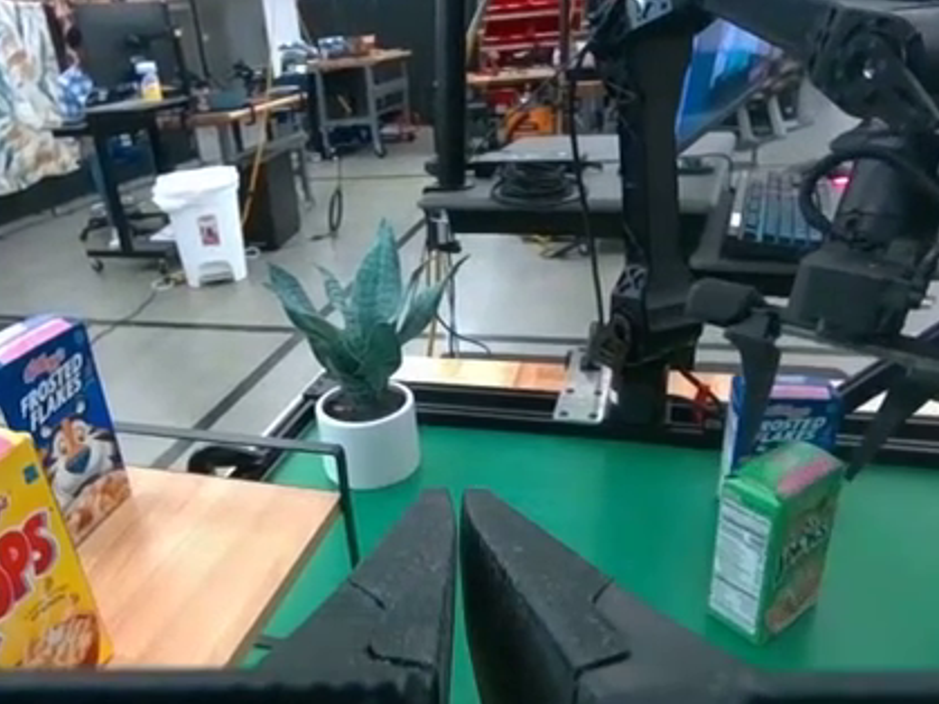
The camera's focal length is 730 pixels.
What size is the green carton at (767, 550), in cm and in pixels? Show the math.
Real size ~ 13.7 cm
Endpoints: (749, 636), (791, 441)
Apparent size = sqrt((791 - 749)**2 + (636 - 441)**2) = 199 px
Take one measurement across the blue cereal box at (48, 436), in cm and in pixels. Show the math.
Real size ~ 12.8 cm
Endpoints: (1, 330), (90, 531)
Apparent size = sqrt((90 - 1)**2 + (531 - 330)**2) = 220 px
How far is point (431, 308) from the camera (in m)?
0.678
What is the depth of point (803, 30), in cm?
46.2
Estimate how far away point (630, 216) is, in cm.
67.1
